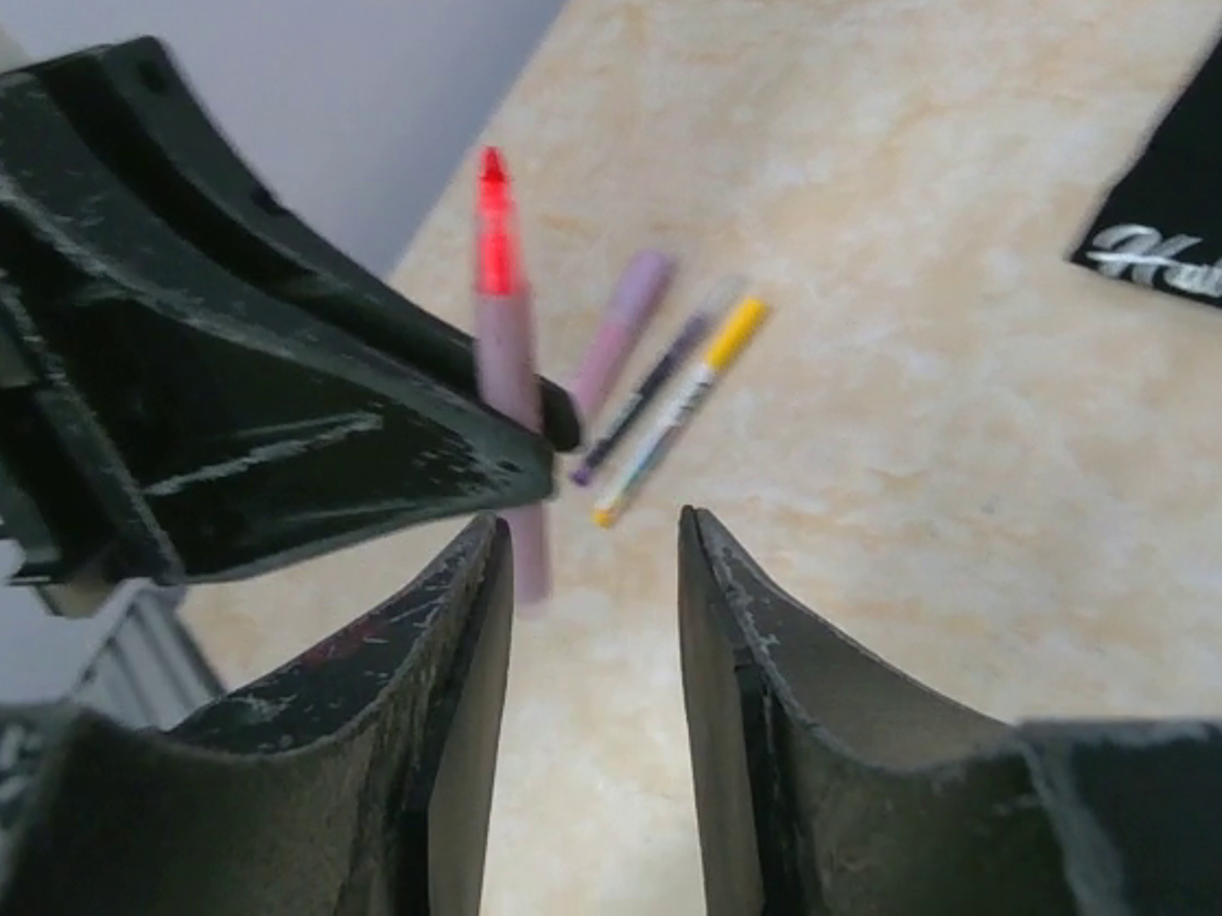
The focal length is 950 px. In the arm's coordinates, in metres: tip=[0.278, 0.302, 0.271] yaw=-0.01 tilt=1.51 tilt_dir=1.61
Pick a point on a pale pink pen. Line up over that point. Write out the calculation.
Pale pink pen: pixel (501, 294)
Spot straight below the gripper: (1027, 823)
Gap right in the picture ≈ -0.010 m
Gap up in the picture ≈ 0.044 m
Picture right, in the arm's axes = (cos(yaw), sin(yaw)) = (cos(-0.01), sin(-0.01)) = (1.000, -0.010)
Picture up, in the arm's axes = (-sin(yaw), cos(yaw)) = (0.010, 1.000)
Move = gap right · picture right + gap up · picture up = -0.010 · (1.000, -0.010) + 0.044 · (0.010, 1.000) = (-0.010, 0.044) m
Target = tip + move = (0.278, 0.302) + (-0.010, 0.044) = (0.268, 0.346) m
Distance to move = √((-0.010)² + 0.044²) = 0.045 m
Lined up before moving (within 0.02 m)? 0.045 ≥ 0.02, so no
